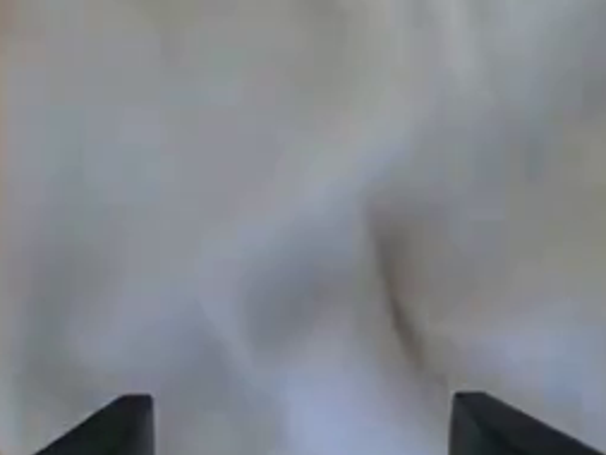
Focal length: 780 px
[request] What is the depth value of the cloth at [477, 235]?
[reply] The cloth at [477, 235] is at a depth of 193mm.
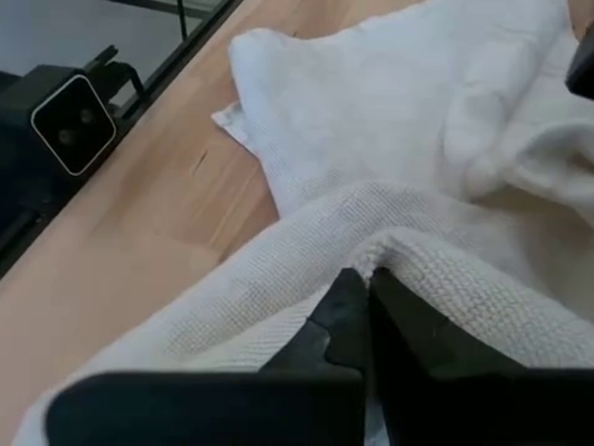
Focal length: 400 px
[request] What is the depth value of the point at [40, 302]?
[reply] The point at [40, 302] is at a depth of 193mm.
